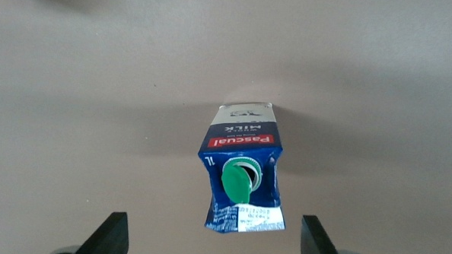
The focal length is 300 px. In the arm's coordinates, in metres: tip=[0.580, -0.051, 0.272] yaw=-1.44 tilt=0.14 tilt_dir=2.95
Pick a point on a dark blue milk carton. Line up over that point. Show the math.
Dark blue milk carton: pixel (240, 150)
Spot straight below the gripper: (224, 177)
Error right in the image ≈ 0.012 m
Error up in the image ≈ 0.018 m
Image right, in the arm's axes = (cos(yaw), sin(yaw)) = (cos(-1.44), sin(-1.44)) = (0.130, -0.991)
Image up, in the arm's axes = (-sin(yaw), cos(yaw)) = (0.991, 0.130)
Move = error right * image right + error up * image up = 0.012 * (0.130, -0.991) + 0.018 * (0.991, 0.130) = (0.019, -0.010) m
New position = tip + move = (0.580, -0.051) + (0.019, -0.010) = (0.599, -0.061) m
Distance to move = sqrt(0.019^2 + (-0.010)^2) = 0.021 m
Already lined up (within 0.02 m)? 0.021 >= 0.02, so no
